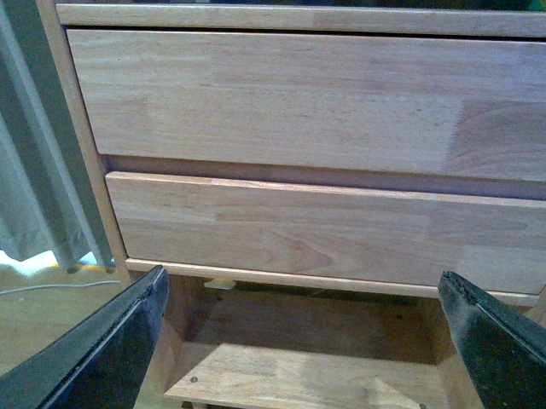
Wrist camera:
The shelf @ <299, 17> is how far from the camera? Approx. 0.298 m
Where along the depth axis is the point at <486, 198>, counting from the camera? Approx. 0.375 m
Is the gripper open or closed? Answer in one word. Open
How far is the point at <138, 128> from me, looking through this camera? Approx. 0.372 m
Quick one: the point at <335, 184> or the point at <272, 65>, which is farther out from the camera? The point at <335, 184>
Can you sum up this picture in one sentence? A pale wooden chest of drawers stands beside a grey-green curtain, with two dark gripper fingers reaching in from the lower corners.
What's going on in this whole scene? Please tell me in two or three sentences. A light wooden dresser fills most of the view, with a taller drawer front above a shorter one and an open, empty-looking compartment at the bottom. A grey-green curtain hangs on the left, with a pale cable on the floor beneath it. Two dark, ridged gripper fingers are spread apart in front of the dresser, with nothing between them.
